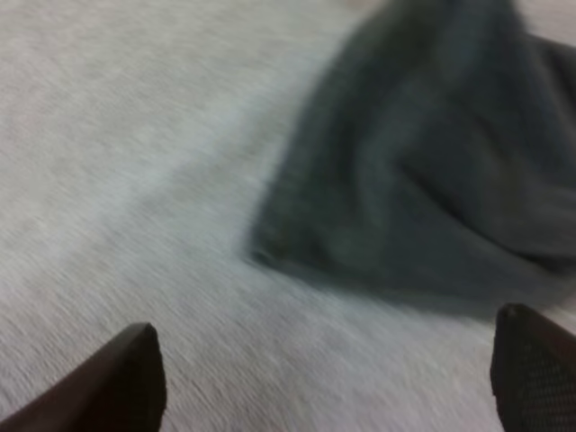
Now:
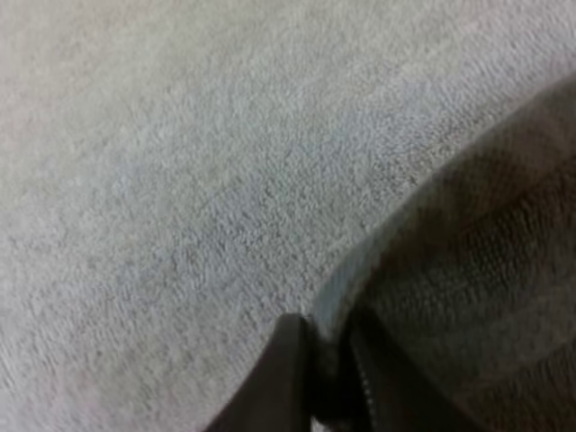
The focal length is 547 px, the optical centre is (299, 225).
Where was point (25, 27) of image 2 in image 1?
out of view
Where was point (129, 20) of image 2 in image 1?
out of view
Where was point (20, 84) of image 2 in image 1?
out of view
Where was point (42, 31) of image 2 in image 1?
out of view
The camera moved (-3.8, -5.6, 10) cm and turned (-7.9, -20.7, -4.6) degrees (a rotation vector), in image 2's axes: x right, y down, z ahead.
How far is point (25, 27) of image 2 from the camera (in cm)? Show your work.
In image 1: out of view, so can't triangulate
Estimated depth ≈ 27.2 cm
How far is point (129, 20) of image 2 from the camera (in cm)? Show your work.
In image 1: out of view, so can't triangulate
Estimated depth ≈ 25.9 cm
